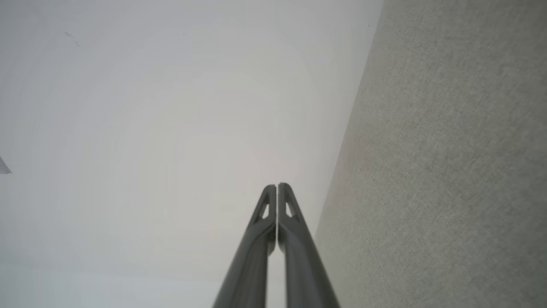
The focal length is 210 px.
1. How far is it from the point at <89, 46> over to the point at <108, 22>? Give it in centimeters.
6.7 cm
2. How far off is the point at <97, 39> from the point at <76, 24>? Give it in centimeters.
4.7 cm
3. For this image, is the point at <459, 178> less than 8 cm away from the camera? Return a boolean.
false
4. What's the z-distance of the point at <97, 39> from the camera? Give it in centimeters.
42.7 cm
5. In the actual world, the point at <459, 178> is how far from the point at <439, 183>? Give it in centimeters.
1.8 cm
